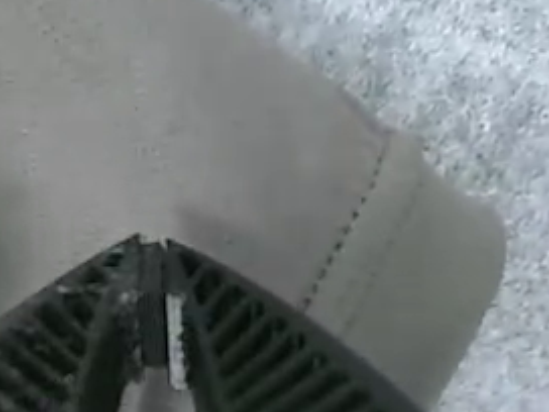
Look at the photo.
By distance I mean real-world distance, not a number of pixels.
The straight-line distance between point (420, 219) and point (105, 200) is 5 cm.
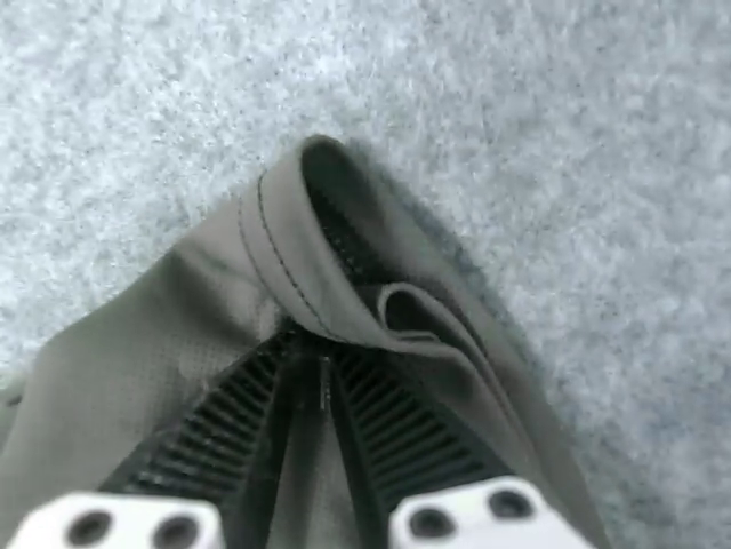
The straight-line distance between point (454, 518) and point (66, 515) is 5 cm.
